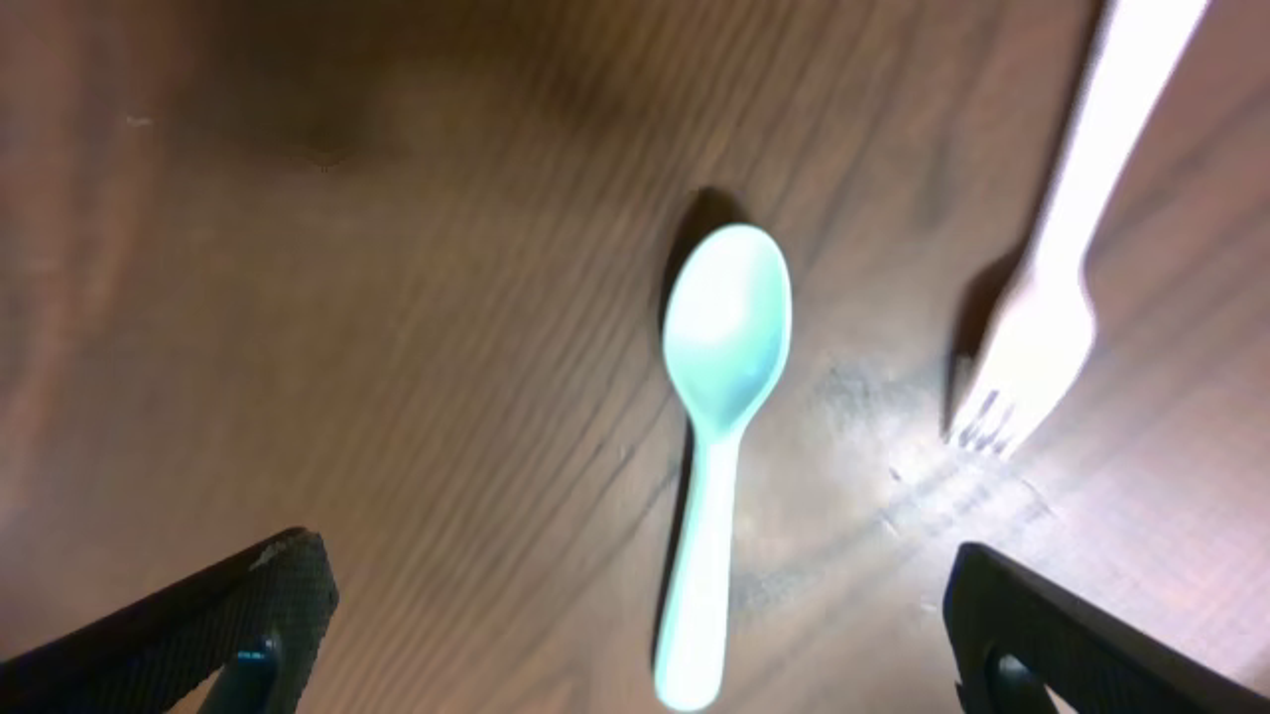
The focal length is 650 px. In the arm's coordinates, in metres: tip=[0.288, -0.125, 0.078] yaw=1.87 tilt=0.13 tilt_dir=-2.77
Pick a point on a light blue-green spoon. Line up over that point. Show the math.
Light blue-green spoon: pixel (725, 334)
Spot straight below the gripper: (633, 382)
Error right in the picture ≈ 0.024 m
Error up in the picture ≈ 0.017 m
Picture right, in the arm's axes = (cos(yaw), sin(yaw)) = (cos(1.87), sin(1.87)) = (-0.295, 0.956)
Picture up, in the arm's axes = (-sin(yaw), cos(yaw)) = (-0.956, -0.295)
Move = error right × picture right + error up × picture up = 0.024 × (-0.295, 0.956) + 0.017 × (-0.956, -0.295) = (-0.023, 0.018) m
New position = tip + move = (0.288, -0.125) + (-0.023, 0.018) = (0.265, -0.107) m
Distance to move = √((-0.023)² + 0.018²) = 0.029 m
Lined up before moving (within 0.02 m)? 0.029 ≥ 0.02, so no
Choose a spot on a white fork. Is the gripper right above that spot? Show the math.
White fork: pixel (1038, 340)
Spot straight below the gripper: (633, 382)
Error right in the picture ≈ 0.105 m
Error up in the picture ≈ 0.017 m
Picture right, in the arm's axes = (cos(yaw), sin(yaw)) = (cos(1.87), sin(1.87)) = (-0.295, 0.956)
Picture up, in the arm's axes = (-sin(yaw), cos(yaw)) = (-0.956, -0.295)
Move = error right × picture right + error up × picture up = 0.105 × (-0.295, 0.956) + 0.017 × (-0.956, -0.295) = (-0.047, 0.095) m
New position = tip + move = (0.288, -0.125) + (-0.047, 0.095) = (0.241, -0.030) m
Distance to move = √((-0.047)² + 0.095²) = 0.106 m
Lined up (within 0.02 m)? 0.106 ≥ 0.02, so no
